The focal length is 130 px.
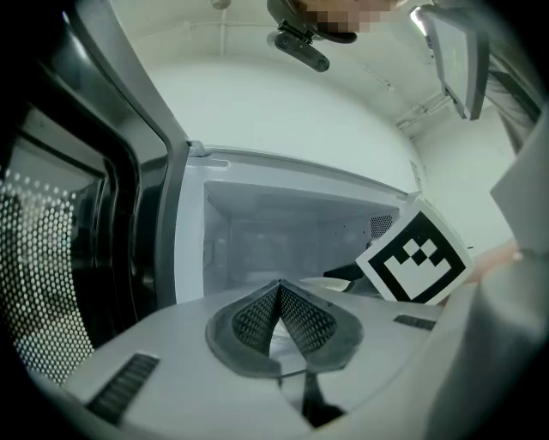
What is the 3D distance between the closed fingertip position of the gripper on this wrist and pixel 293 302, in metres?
0.03

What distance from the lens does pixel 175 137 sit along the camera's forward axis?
0.199 feet

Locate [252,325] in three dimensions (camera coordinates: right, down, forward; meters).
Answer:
(-0.015, 0.066, 0.067)

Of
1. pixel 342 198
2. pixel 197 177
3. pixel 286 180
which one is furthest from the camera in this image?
pixel 342 198

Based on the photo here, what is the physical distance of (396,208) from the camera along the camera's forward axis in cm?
16.9

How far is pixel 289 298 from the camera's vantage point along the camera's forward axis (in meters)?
0.09

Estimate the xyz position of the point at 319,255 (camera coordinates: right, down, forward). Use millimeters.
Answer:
(136, 116, 389)

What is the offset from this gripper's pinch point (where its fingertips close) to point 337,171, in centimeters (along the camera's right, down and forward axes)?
(5.9, -10.6, 2.1)

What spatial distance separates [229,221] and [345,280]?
294 mm

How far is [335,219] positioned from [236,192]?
281 mm

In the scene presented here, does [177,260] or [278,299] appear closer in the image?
[177,260]

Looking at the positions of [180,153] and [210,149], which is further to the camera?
[210,149]

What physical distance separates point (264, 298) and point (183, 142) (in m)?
0.12

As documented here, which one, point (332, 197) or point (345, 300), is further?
point (332, 197)

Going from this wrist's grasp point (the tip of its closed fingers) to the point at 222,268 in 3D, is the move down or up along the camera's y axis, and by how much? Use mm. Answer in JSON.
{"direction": "down", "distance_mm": 74}

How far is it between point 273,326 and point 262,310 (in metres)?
0.03

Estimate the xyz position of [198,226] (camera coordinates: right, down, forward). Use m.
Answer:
(-0.063, 0.006, 0.096)

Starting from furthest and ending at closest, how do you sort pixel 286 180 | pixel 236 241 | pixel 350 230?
pixel 236 241
pixel 350 230
pixel 286 180

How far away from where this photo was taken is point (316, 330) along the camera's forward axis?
0.193 feet

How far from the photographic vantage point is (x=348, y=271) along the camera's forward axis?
181 millimetres

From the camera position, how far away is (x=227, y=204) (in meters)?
0.18

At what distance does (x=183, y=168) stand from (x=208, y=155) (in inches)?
1.13

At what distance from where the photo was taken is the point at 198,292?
0.09 meters

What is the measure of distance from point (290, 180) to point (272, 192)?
0.02m

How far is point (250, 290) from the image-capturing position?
3.33 inches

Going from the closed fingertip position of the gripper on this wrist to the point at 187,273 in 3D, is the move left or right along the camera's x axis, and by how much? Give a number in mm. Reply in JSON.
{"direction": "left", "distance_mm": 76}

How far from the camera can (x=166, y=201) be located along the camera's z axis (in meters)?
0.06
